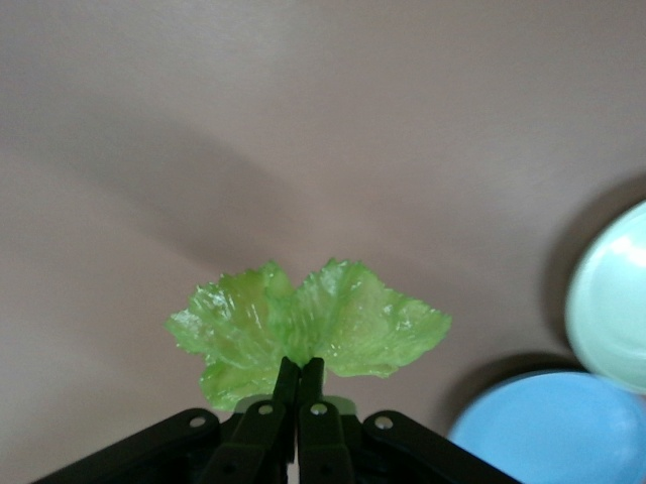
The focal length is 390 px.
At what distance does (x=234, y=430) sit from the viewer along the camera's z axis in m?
0.11

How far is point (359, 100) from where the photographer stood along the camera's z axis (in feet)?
1.02

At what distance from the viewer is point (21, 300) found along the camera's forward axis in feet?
1.26

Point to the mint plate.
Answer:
[610,303]

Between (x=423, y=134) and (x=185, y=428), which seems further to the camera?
(x=423, y=134)

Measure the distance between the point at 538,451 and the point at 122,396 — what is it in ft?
1.44

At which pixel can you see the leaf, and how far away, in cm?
(303,329), 15.5 cm

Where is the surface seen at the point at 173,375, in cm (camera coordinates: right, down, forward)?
(-15.8, 13.3, 40.1)

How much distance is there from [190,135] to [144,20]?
9.1 centimetres

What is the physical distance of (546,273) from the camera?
1.141ft

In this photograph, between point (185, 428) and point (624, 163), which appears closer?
point (185, 428)

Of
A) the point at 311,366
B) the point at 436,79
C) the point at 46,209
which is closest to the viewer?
the point at 311,366

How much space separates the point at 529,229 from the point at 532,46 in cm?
14.5

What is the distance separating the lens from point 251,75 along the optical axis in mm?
309

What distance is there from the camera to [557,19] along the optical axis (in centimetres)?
28.8

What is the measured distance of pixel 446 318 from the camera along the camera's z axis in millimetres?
169

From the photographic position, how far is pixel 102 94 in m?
0.32

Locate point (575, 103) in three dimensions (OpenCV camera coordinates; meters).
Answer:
(0.196, -0.112, 0.304)

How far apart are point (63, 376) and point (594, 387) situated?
53.1cm
